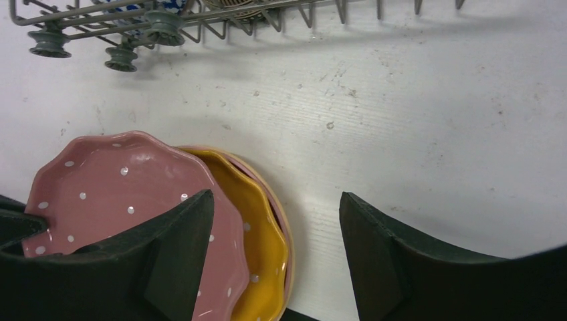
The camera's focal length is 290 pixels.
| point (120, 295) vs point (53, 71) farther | point (53, 71) |
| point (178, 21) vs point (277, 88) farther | point (277, 88) |
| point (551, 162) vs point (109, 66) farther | point (109, 66) |
